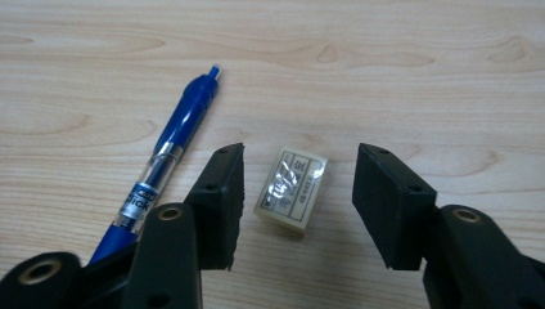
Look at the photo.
the cream eraser @ (284, 205) breadth:
2.1 centimeters
the cream eraser @ (284, 205) maximum length:
3.3 centimeters
estimated depth of the blue pen @ (199, 93):
14.6 centimeters
range the blue pen @ (199, 93) to the cream eraser @ (284, 205):
7.6 centimeters
